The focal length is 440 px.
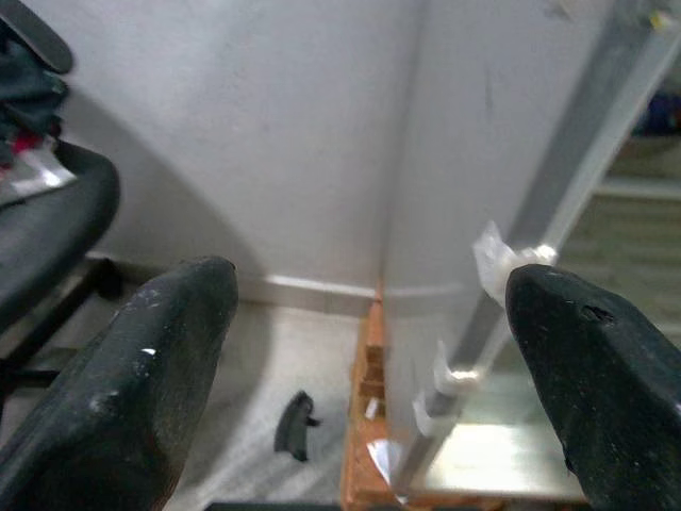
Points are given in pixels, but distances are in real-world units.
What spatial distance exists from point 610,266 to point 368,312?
559mm

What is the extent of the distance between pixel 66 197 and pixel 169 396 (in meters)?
0.567

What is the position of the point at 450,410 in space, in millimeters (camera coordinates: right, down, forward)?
(90, 134, 369)

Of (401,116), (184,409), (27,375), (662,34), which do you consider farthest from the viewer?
(27,375)

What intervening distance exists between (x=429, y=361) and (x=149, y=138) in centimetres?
61.6

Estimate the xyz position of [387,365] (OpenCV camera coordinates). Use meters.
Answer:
(0.064, 0.168, 0.650)

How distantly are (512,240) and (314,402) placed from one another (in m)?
0.706

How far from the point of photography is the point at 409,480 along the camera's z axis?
1.681 ft

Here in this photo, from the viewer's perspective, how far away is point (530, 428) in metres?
0.581

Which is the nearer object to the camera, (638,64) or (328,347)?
(638,64)

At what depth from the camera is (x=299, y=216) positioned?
81.4cm

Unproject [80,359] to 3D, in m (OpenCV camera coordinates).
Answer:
(-0.038, 0.015, 0.061)

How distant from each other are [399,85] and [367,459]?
53.3 centimetres

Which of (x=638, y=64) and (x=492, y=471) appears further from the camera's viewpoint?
(x=492, y=471)

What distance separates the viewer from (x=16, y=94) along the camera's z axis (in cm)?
47.6

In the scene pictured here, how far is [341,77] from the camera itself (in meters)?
0.621

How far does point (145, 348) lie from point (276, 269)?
86.4 centimetres

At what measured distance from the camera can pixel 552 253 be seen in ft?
0.759

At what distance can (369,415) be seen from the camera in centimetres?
75.7

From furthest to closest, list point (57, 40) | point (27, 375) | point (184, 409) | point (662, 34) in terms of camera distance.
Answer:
1. point (27, 375)
2. point (57, 40)
3. point (662, 34)
4. point (184, 409)

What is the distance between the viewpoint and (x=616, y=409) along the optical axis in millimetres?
64

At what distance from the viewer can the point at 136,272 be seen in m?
0.963

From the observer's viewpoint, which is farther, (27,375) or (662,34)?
(27,375)
